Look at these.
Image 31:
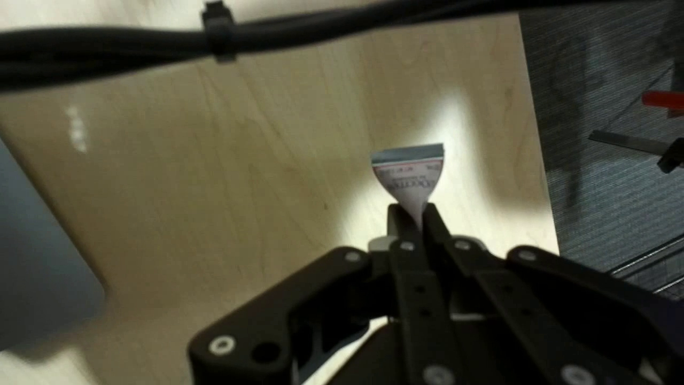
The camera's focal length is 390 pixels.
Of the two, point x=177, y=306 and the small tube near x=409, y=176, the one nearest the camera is the small tube near x=409, y=176.
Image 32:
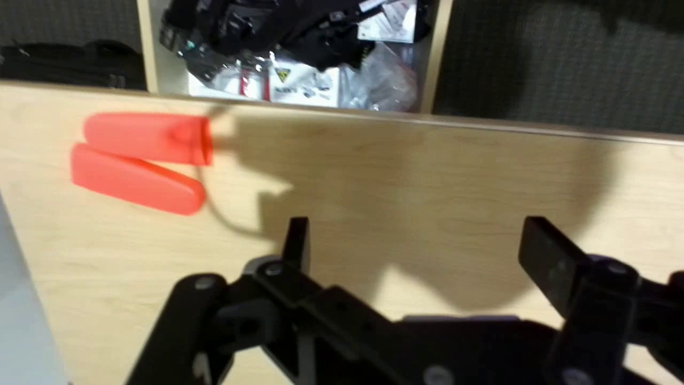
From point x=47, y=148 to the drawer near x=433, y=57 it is 15 in.
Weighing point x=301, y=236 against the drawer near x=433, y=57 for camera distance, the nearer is point x=301, y=236.
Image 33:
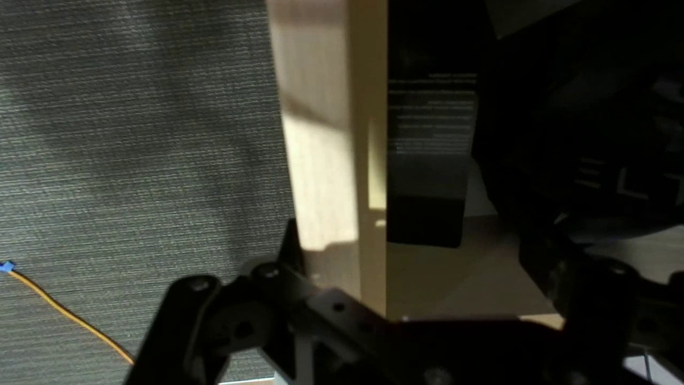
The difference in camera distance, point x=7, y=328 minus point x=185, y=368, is 28 in.
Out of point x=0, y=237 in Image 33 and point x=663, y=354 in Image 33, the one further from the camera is point x=0, y=237 in Image 33.
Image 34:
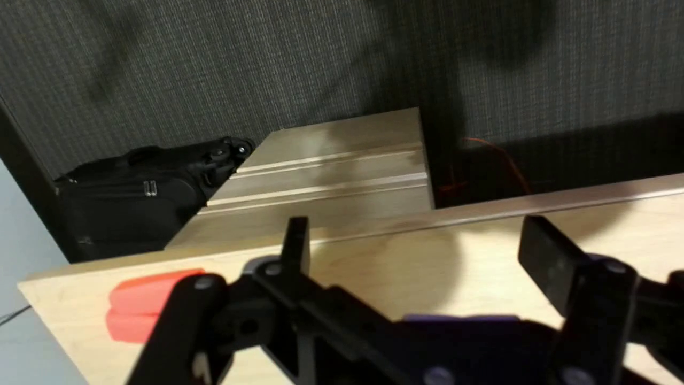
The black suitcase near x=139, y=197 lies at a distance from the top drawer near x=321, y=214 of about 26 in.
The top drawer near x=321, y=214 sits 20 in from the camera.
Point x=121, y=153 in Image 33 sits 28 in from the camera.
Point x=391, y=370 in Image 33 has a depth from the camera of 3 in.
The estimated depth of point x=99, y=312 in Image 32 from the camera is 18 in.
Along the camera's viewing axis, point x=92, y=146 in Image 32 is 14 in out.
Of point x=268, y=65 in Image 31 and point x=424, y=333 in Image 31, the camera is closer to point x=424, y=333 in Image 31.
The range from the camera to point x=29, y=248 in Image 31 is 11 in.
